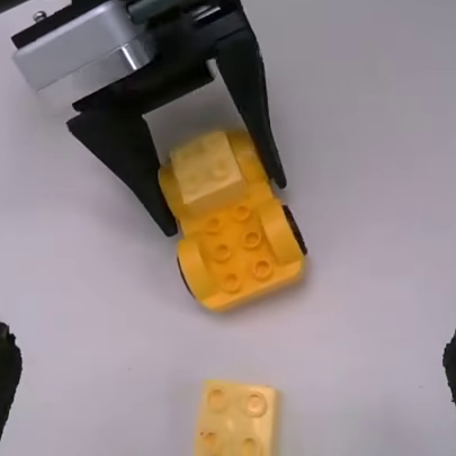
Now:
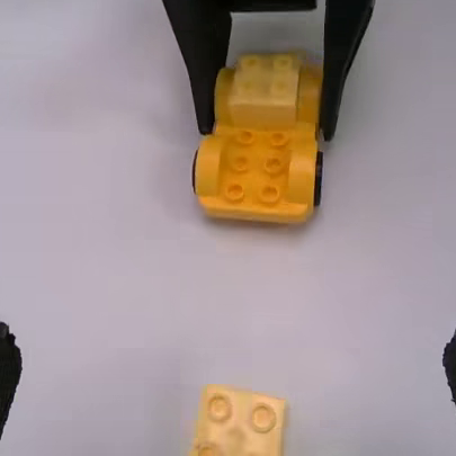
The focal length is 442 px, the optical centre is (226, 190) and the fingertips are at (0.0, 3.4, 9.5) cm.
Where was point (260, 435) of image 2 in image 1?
[254, 419]
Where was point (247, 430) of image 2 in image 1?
[242, 416]
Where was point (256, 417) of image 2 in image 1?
[249, 404]
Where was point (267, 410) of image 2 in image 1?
[259, 397]
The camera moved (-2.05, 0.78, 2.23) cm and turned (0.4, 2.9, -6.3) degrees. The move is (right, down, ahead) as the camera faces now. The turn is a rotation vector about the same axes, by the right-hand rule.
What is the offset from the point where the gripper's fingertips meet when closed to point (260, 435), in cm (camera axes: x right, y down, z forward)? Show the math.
Same point in image 1: (254, 419)
Lens distortion: small
With the camera's turn undone = (254, 419) rotated by (-0.4, -2.9, 6.3) degrees = (206, 423)
Shift in x = 206 − 260 = -54 px
Pixels from centre = 206 − 226 = -20 px
Depth = (focal length × move right − pixels from centre × move ahead) ÷ shift = (442 × (-2.05) − (-20) × 2.23) ÷ (-54) = (-906.1 − (-44.6)) ÷ (-54) = -861.5 ÷ (-54) = 16.0 cm
Right of the camera = (x − centre x) × depth ÷ focal length = (260 − 226) × 16.0 ÷ 442 = 1.2 cm
Down from the camera = (y − centre y) × depth ÷ focal length = (435 − 190) × 16.0 ÷ 442 = 8.9 cm
From the fingertips = (right, down, depth) − fingertips = (1.2, 8.9, 16.0) − (0.0, 3.4, 9.5) = (1.2, 5.5, 6.5) cm
Between the fingers? no
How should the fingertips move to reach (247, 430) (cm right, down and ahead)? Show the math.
Same point in image 1: (242, 416)
Lens distortion: small
With the camera's turn undone = (242, 416) rotated by (-0.4, -2.9, 6.3) degrees = (195, 419)
Shift in x = 195 − 247 = -52 px
Pixels from centre = 195 − 226 = -31 px
Depth = (focal length × move right − pixels from centre × move ahead) ÷ shift = (442 × (-2.05) − (-31) × 2.23) ÷ (-52) = (-906.1 − (-69.13)) ÷ (-52) = -836.97 ÷ (-52) = 16.1 cm
Right of the camera = (x − centre x) × depth ÷ focal length = (247 − 226) × 16.1 ÷ 442 = 0.8 cm
Down from the camera = (y − centre y) × depth ÷ focal length = (430 − 190) × 16.1 ÷ 442 = 8.7 cm
From the fingertips = (right, down, depth) − fingertips = (0.8, 8.7, 16.1) − (0.0, 3.4, 9.5) = (0.8, 5.3, 6.6) cm
Between the fingers? no
